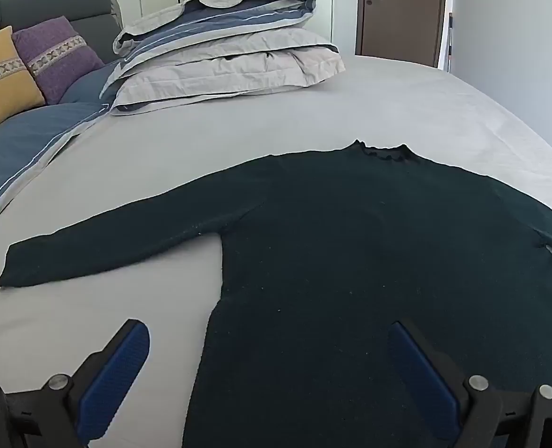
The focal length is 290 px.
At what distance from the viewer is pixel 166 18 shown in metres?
0.825

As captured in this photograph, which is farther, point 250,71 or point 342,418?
point 250,71

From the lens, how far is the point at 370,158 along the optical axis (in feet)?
1.660

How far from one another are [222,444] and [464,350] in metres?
0.244

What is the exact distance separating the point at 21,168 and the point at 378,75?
1.326 metres

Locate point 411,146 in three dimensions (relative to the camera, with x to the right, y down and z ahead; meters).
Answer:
(0.296, -0.171, 0.569)

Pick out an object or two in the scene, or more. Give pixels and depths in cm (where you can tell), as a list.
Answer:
- dark green long-sleeved sweater [360,249]: 33.9 cm
- light grey bed sheet [124,315]

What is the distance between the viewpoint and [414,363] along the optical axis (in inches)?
3.49

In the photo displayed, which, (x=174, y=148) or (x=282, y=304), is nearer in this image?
(x=282, y=304)

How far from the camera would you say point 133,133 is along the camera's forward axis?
26.23 inches

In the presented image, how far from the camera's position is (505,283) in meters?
0.282

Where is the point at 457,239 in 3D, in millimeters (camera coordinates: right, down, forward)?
(255, 20, 347)

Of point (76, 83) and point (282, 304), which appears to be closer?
point (282, 304)

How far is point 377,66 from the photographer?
4.017ft

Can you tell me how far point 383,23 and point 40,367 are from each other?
3845 mm

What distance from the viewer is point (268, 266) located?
1.054 feet

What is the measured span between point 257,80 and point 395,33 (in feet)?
9.956

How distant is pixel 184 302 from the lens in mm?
295
